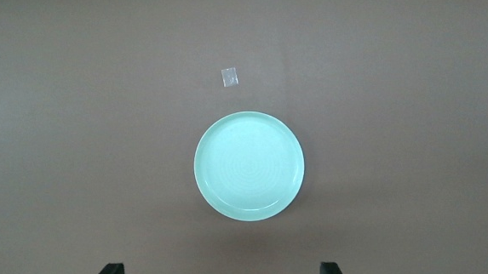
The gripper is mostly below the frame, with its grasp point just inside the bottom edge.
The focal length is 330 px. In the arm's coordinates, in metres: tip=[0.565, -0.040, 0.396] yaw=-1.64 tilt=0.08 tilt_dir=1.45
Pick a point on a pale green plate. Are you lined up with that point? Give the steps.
Pale green plate: pixel (249, 166)
Going straight down, the gripper lands at: (257, 161)
Offset right in the image ≈ -0.013 m
Offset up in the image ≈ -0.008 m
Image right, in the arm's axes = (cos(yaw), sin(yaw)) = (cos(-1.64), sin(-1.64)) = (-0.069, -0.998)
Image up, in the arm's axes = (-sin(yaw), cos(yaw)) = (0.998, -0.069)
Move = offset right × image right + offset up × image up = -0.013 × (-0.069, -0.998) + (-0.008) × (0.998, -0.069) = (-0.007, 0.014) m
Goal = tip + move = (0.565, -0.040) + (-0.007, 0.014) = (0.558, -0.026) m
Length of the move = √((-0.007)² + 0.014²) = 0.016 m
Lined up (within 0.02 m)? 0.016 < 0.02, so yes
